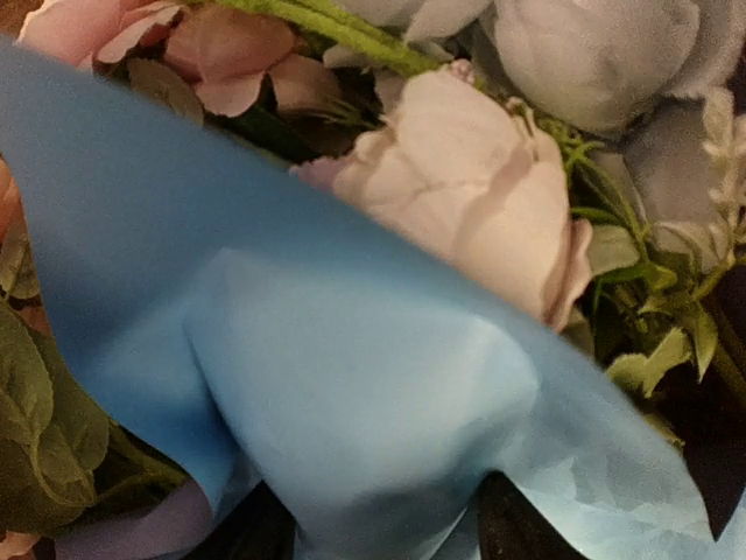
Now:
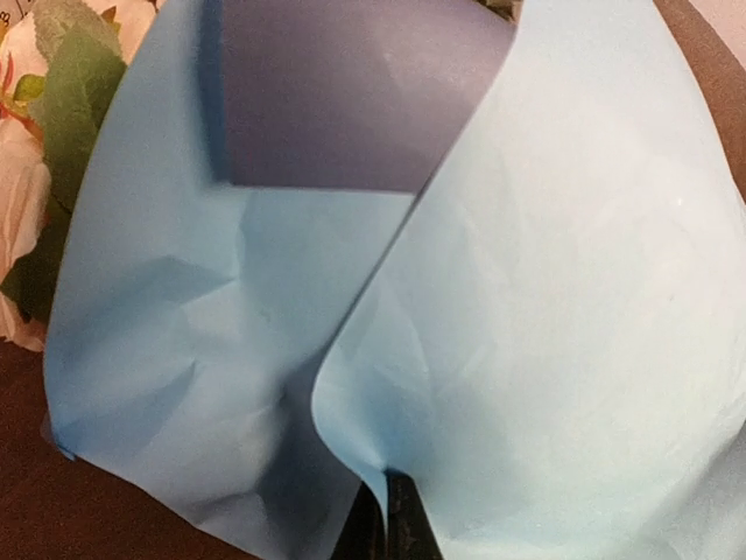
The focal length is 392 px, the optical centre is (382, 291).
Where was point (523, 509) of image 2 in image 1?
out of view
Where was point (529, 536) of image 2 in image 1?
out of view
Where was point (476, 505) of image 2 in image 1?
out of view
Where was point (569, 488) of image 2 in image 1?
out of view
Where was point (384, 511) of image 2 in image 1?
on the gripper
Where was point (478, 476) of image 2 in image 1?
out of view
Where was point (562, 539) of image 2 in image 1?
out of view
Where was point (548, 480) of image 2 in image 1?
out of view
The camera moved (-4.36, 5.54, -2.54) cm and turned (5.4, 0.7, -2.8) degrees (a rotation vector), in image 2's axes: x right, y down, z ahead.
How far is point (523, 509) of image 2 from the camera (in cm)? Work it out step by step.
In image 1: out of view, so can't triangulate
Estimated depth ~ 12.6 cm
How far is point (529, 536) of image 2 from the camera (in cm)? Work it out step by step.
In image 1: out of view, so can't triangulate
Estimated depth ~ 12.9 cm
